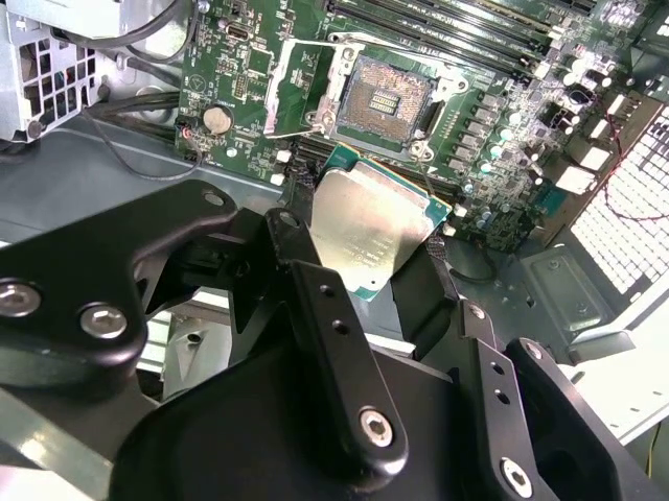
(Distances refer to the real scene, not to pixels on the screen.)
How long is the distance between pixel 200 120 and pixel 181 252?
0.787ft

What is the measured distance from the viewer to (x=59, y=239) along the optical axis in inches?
2.93

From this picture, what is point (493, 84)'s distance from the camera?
11.36 inches

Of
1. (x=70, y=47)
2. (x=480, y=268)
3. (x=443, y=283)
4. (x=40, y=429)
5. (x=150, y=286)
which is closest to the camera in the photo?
(x=40, y=429)

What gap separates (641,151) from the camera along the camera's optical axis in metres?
0.271

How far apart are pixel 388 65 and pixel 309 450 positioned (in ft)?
0.890

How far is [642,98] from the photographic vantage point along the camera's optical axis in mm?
275

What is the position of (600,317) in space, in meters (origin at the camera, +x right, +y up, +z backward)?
(0.163, -0.042, -0.250)

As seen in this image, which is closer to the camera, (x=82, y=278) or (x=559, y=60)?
(x=82, y=278)

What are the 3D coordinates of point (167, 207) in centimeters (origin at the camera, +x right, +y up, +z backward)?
(-3.8, 1.0, -9.6)

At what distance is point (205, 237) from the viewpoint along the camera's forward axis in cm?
10.1

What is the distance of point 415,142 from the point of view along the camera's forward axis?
312mm

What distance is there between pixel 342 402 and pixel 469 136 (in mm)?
281

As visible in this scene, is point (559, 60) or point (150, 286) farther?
point (559, 60)

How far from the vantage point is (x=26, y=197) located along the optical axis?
23.6 cm

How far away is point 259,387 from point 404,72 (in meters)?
0.266

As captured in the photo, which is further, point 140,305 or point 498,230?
point 498,230

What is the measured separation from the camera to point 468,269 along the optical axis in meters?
0.336

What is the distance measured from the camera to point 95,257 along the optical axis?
0.074 m

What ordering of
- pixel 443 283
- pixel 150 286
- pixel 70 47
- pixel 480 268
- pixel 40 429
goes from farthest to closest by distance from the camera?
pixel 480 268 > pixel 70 47 > pixel 443 283 > pixel 150 286 > pixel 40 429

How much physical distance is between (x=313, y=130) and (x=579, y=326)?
0.731 ft

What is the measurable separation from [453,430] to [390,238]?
78 mm

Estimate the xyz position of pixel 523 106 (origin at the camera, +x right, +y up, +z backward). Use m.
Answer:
(0.138, 0.103, -0.298)
